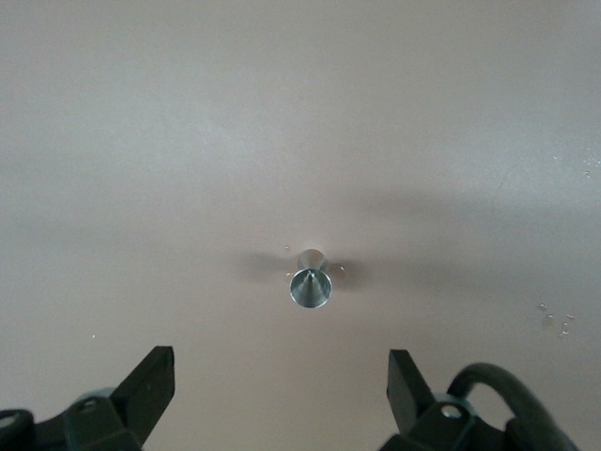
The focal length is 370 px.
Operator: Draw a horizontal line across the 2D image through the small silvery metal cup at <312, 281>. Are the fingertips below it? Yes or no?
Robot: Yes.
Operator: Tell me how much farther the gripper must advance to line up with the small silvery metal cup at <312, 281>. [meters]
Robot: Something like 0.266 meters.
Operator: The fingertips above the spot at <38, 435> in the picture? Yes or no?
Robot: Yes.
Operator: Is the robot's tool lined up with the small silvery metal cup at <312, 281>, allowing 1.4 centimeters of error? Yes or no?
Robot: No.
